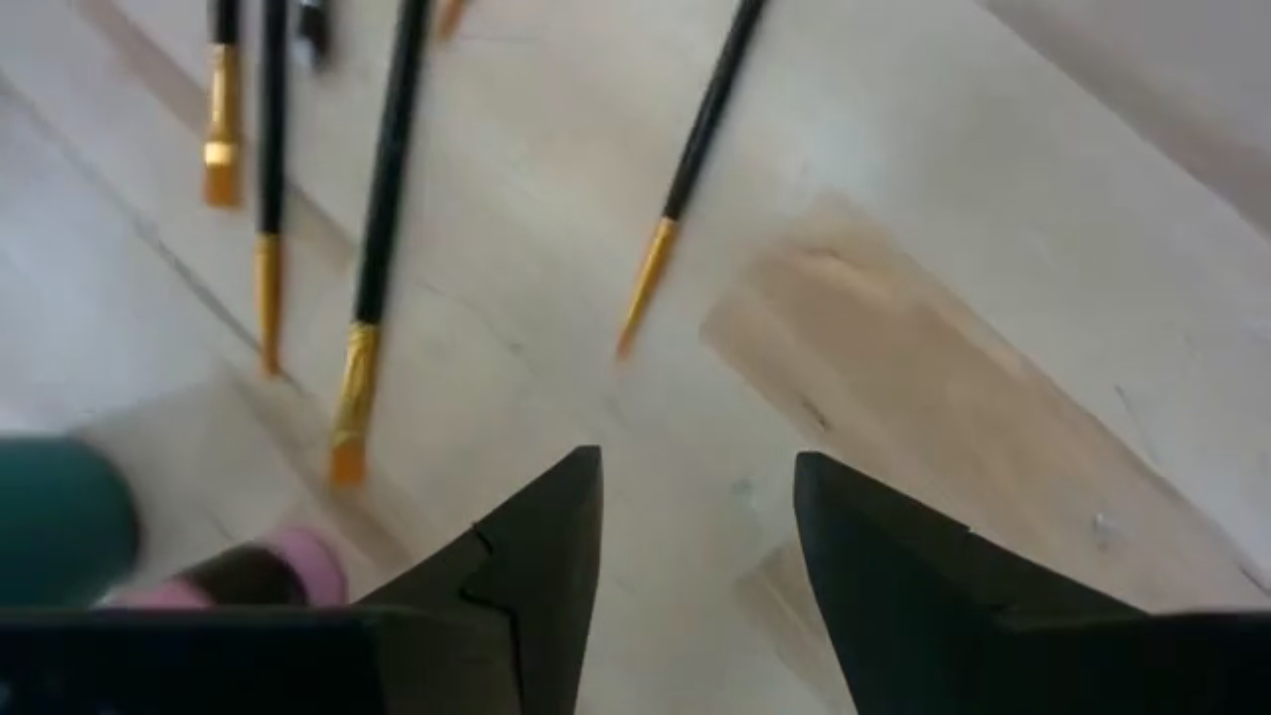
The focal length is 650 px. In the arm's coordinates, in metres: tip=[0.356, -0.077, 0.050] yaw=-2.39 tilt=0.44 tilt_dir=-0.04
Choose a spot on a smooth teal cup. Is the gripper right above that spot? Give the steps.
Smooth teal cup: at (68, 513)
Going straight down, the gripper lands at: (741, 438)
Error right in the picture ≈ -0.186 m
Error up in the picture ≈ -0.026 m
Picture right, in the arm's axes = (cos(yaw), sin(yaw)) = (cos(-2.39), sin(-2.39)) = (-0.731, -0.683)
Picture up, in the arm's axes = (-sin(yaw), cos(yaw)) = (0.683, -0.731)
Move = error right · picture right + error up · picture up = -0.186 · (-0.731, -0.683) + (-0.026) · (0.683, -0.731) = (0.118, 0.146) m
Goal = tip + move = (0.356, -0.077) + (0.118, 0.146) = (0.474, 0.069) m
Length of the move = √(0.118² + 0.146²) = 0.188 m
Lined up (within 0.02 m)? 0.188 ≥ 0.02, so no
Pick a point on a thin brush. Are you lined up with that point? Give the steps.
Thin brush: at (223, 96)
Going straight down, the gripper lands at: (741, 438)
Error right in the picture ≈ -0.137 m
Error up in the picture ≈ 0.089 m
Picture right, in the arm's axes = (cos(yaw), sin(yaw)) = (cos(-2.39), sin(-2.39)) = (-0.731, -0.683)
Picture up, in the arm's axes = (-sin(yaw), cos(yaw)) = (0.683, -0.731)
Move = error right · picture right + error up · picture up = -0.137 · (-0.731, -0.683) + 0.089 · (0.683, -0.731) = (0.161, 0.029) m
Goal = tip + move = (0.356, -0.077) + (0.161, 0.029) = (0.517, -0.048) m
Length of the move = √(0.161² + 0.029²) = 0.164 m
Lined up (within 0.02 m)? 0.164 ≥ 0.02, so no
